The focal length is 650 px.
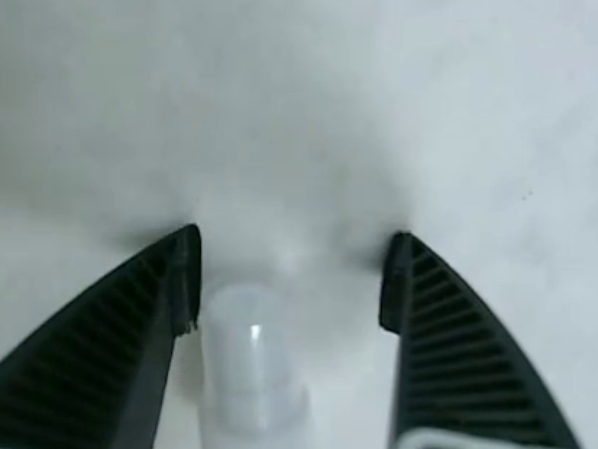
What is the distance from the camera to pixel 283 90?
0.130 meters

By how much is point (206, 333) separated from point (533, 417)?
0.079m

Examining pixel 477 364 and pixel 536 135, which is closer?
pixel 477 364

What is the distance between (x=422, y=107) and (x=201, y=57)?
45 millimetres

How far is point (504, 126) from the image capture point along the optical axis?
136 millimetres

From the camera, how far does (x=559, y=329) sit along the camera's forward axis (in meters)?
0.160

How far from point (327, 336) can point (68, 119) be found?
7.8 cm

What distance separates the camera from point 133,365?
4.02 inches

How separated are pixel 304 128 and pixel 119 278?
48 mm

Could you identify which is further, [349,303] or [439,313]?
[349,303]

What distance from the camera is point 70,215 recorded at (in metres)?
0.141

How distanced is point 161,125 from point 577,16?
0.083 m

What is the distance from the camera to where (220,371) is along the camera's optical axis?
0.492ft

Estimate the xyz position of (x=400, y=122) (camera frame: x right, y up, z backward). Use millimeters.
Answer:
(21, 21, -134)

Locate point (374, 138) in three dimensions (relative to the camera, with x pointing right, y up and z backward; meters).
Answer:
(0.016, 0.018, -0.136)

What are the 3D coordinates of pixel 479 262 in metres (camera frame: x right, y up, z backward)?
(0.040, -0.008, -0.150)

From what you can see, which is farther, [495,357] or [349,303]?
[349,303]

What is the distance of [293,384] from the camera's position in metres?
0.157

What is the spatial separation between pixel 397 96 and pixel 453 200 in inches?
1.06

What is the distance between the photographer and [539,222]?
0.146 m

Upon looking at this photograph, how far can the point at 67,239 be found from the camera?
0.471 feet
